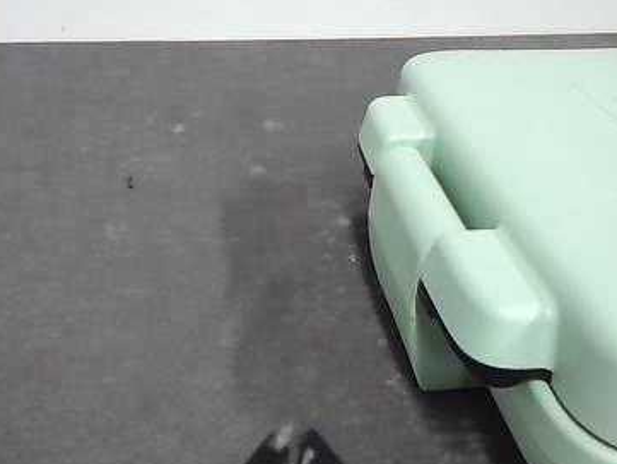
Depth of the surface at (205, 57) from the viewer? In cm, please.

65.7 cm

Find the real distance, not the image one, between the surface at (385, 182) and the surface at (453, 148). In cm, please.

3.0 cm

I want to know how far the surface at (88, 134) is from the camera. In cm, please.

51.2 cm

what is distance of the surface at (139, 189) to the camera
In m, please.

0.448 m

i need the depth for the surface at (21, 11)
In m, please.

0.661 m

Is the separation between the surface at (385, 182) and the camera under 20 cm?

no

